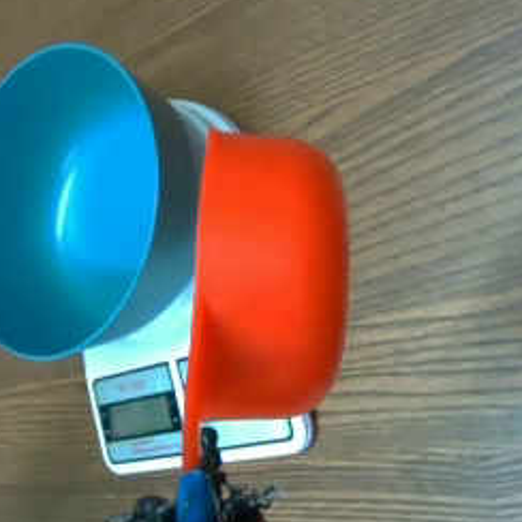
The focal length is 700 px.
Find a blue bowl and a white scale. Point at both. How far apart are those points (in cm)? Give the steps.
Blue bowl: pixel (78, 189), depth ≈ 43.9 cm
White scale: pixel (140, 362), depth ≈ 42.3 cm
Difference across the image ≈ 11.5 cm
Depth difference = 43.9 - 42.3 = 1.6 cm
Total distance = √(difference across the image² + depth difference²) = √(11.5² + 1.6²) = 11.6 cm
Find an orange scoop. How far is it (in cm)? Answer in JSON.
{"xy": [272, 266], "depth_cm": 9.6}
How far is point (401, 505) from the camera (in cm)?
34.1
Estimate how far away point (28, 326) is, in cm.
39.9
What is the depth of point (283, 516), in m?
0.381
